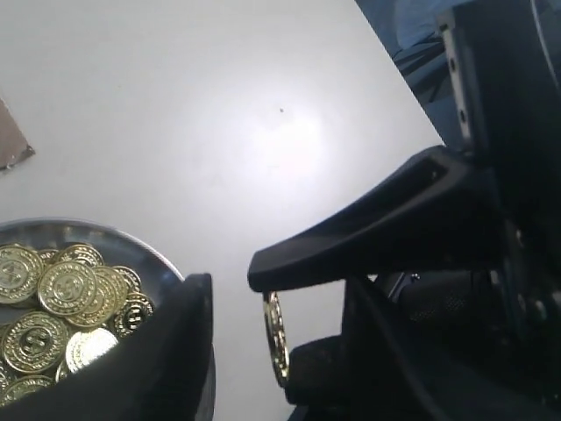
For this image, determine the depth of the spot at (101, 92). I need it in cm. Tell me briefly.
The depth is 35.8 centimeters.
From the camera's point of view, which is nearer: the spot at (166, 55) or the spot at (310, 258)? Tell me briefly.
It's the spot at (310, 258).
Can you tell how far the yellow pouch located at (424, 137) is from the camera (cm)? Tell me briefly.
I don't see any yellow pouch in this image.
